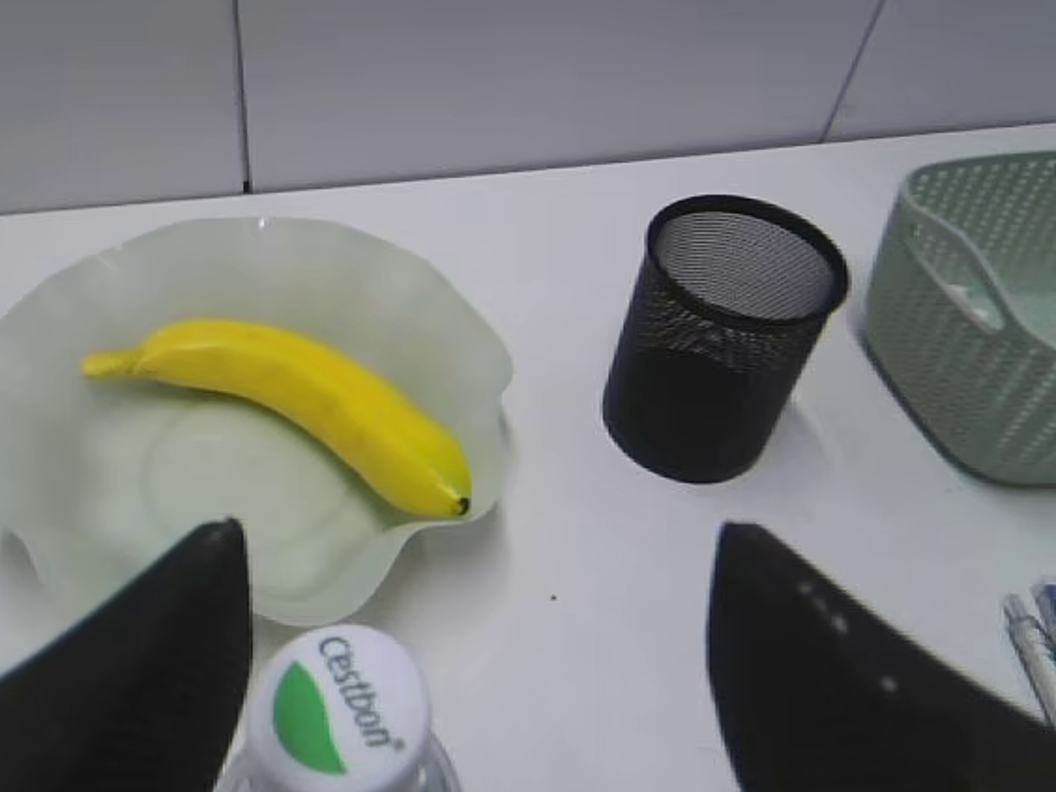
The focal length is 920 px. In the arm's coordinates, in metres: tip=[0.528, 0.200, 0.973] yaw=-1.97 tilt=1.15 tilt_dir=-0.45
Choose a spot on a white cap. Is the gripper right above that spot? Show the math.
White cap: at (339, 719)
Going straight down, the gripper lands at: (444, 742)
Gap right in the image ≈ -0.017 m
Gap up in the image ≈ 0.002 m
Image right, in the arm's axes = (cos(yaw), sin(yaw)) = (cos(-1.97), sin(-1.97)) = (-0.389, -0.921)
Image up, in the arm's axes = (-sin(yaw), cos(yaw)) = (0.921, -0.389)
Move = gap right * image right + gap up * image up = -0.017 * (-0.389, -0.921) + 0.002 * (0.921, -0.389) = (0.008, 0.015) m
Target = tip + move = (0.528, 0.200) + (0.008, 0.015) = (0.536, 0.215) m
Length of the move = sqrt(0.008^2 + 0.015^2) = 0.017 m
Lined up (within 0.02 m)? 0.017 < 0.02, so yes
